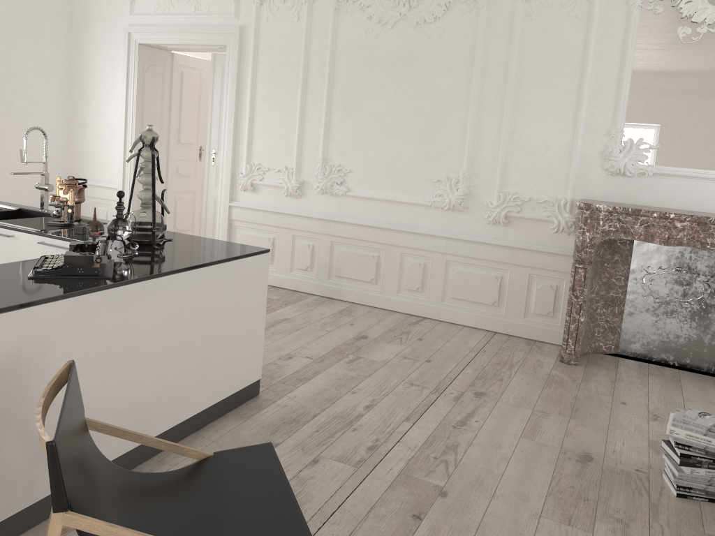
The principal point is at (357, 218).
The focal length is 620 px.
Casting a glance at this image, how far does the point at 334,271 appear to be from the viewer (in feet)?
19.7

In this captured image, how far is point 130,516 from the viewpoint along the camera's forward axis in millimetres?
1847

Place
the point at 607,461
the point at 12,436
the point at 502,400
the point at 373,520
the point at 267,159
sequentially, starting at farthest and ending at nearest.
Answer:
the point at 267,159 > the point at 502,400 > the point at 607,461 > the point at 373,520 > the point at 12,436

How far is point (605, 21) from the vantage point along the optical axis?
484 centimetres

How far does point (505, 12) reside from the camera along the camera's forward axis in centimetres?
515

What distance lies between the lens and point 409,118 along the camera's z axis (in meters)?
5.58

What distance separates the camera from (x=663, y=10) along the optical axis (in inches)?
184

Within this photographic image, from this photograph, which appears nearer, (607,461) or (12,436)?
(12,436)

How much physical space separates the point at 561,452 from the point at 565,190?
7.82 feet

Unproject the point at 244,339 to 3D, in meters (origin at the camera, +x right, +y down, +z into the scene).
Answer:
(-0.63, 0.68, 3.46)

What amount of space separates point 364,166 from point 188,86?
3.04m

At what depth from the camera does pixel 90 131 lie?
23.8 ft

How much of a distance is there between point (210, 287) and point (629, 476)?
7.58 ft

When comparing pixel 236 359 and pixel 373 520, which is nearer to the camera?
pixel 373 520

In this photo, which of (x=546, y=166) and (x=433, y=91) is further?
(x=433, y=91)

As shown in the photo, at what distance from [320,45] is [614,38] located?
2.61 meters

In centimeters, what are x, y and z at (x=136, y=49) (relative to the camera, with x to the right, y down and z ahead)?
(-246, -188, 687)

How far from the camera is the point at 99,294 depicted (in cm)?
247

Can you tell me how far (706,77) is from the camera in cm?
458

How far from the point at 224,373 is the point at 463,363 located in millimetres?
1926

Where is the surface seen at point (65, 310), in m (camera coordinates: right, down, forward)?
(-1.10, 0.35, 2.33)

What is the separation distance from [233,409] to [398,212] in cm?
272

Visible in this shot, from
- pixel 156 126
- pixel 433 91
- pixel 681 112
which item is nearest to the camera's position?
pixel 681 112
